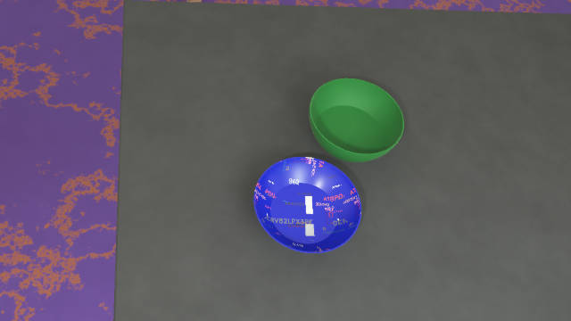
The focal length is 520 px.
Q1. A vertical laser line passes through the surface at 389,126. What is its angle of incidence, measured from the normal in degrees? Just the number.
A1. 63

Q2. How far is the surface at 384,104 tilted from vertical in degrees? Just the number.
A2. 17

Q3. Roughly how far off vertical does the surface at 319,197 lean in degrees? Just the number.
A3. 90

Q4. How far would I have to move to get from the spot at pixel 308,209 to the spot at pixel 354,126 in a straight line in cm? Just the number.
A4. 14

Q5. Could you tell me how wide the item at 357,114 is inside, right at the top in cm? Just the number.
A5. 12

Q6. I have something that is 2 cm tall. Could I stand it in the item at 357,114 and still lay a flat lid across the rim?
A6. Yes.

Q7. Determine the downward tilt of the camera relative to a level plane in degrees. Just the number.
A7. 55

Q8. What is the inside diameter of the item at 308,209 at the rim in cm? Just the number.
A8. 12

